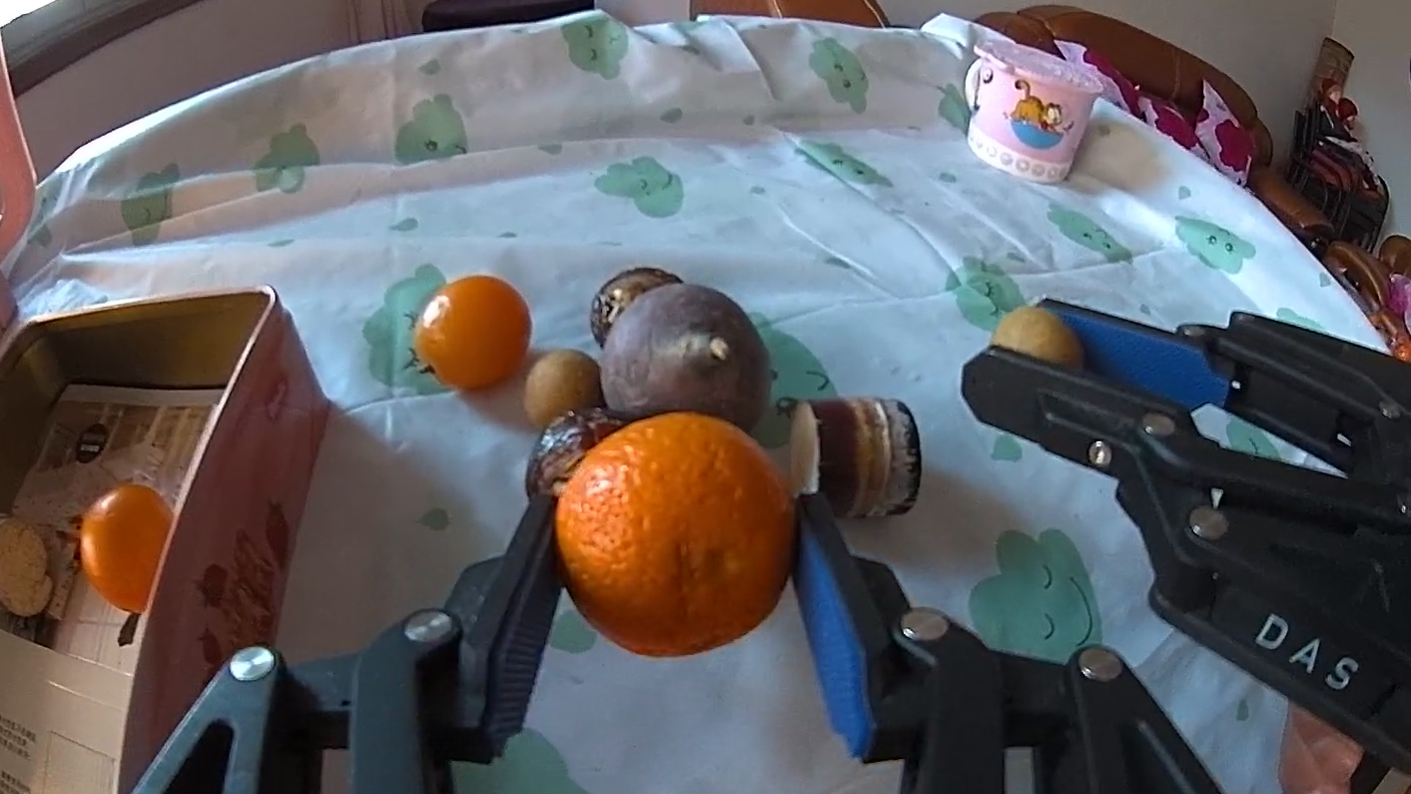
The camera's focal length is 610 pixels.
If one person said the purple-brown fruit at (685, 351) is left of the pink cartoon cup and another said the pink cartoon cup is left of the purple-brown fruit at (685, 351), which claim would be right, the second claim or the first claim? the first claim
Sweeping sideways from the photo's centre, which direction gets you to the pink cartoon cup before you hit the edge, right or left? right
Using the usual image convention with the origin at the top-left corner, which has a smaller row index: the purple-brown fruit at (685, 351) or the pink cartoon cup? the pink cartoon cup
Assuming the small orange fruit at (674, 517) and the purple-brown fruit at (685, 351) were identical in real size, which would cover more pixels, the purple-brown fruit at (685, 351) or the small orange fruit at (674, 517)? the small orange fruit
